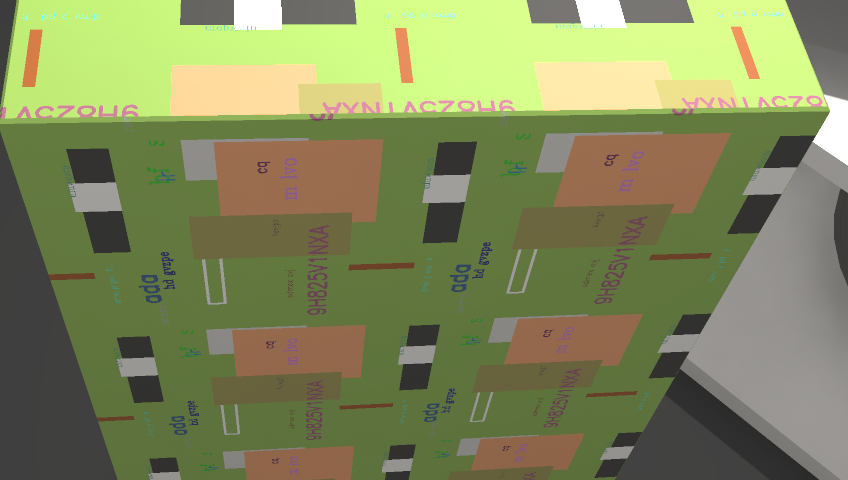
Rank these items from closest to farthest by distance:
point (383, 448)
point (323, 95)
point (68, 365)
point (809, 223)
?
point (323, 95), point (383, 448), point (68, 365), point (809, 223)

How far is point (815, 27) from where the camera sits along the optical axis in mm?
430

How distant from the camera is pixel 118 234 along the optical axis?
0.866 ft

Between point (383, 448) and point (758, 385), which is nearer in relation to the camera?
point (383, 448)

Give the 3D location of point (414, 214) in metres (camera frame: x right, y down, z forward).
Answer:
(-0.002, -0.006, 0.269)

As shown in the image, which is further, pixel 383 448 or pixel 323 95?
pixel 383 448

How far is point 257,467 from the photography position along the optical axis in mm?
383

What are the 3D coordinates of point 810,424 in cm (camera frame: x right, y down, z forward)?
(18.7, 8.9, 53.9)

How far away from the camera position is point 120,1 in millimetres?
251

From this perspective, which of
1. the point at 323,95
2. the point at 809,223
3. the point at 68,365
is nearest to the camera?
the point at 323,95

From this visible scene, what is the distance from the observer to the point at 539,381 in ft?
1.148

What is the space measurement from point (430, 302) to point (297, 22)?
90mm

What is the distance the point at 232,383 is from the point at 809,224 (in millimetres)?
391

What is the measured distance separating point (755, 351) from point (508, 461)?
212mm

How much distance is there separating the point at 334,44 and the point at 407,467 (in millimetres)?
193

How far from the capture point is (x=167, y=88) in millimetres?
237

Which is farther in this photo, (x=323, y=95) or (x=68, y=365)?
(x=68, y=365)

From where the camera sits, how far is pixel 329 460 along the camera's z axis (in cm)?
38.4

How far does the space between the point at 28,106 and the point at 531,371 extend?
17.5 cm

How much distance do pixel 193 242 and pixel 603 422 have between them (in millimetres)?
173

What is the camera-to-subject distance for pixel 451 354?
1.081 feet

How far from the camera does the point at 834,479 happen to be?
20.73 inches

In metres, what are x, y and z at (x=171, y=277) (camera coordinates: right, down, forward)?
(-0.064, 0.009, 0.281)
